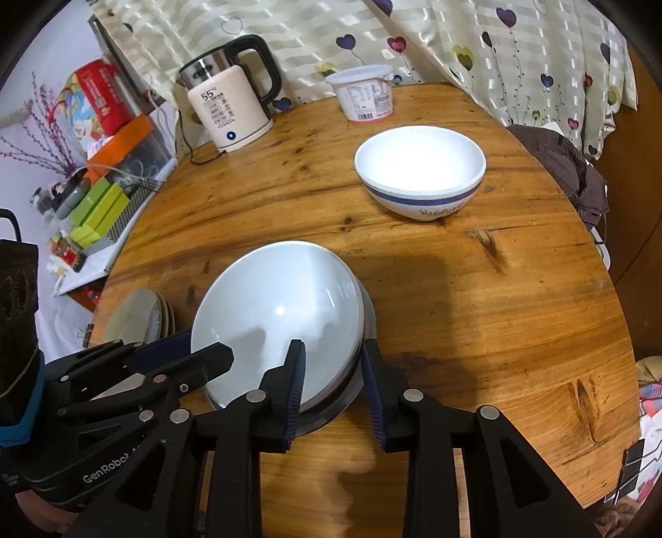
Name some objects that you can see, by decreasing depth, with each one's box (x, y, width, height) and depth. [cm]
1. white electric kettle: [180, 35, 102, 117], 36.8 cm
2. white plastic tub: [326, 65, 67, 57], 32.0 cm

